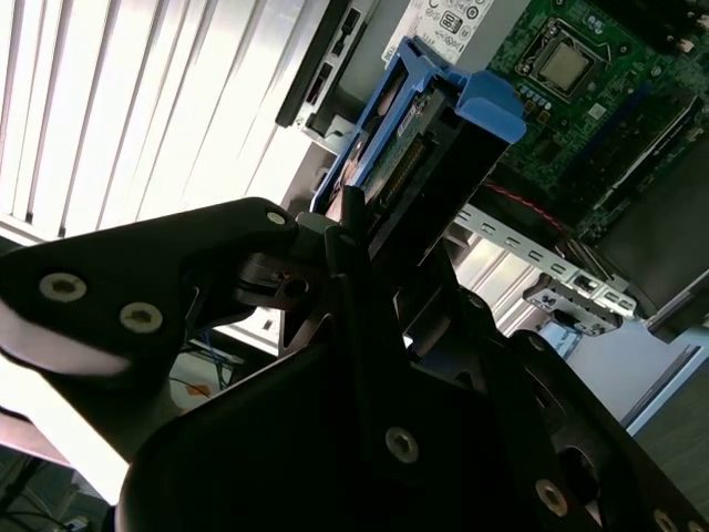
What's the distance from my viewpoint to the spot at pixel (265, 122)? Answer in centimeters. Maybe 45 centimeters.
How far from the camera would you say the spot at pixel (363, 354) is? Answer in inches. Around 3 inches.
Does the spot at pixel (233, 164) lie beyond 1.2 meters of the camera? No.
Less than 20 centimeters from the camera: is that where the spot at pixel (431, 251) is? Yes.
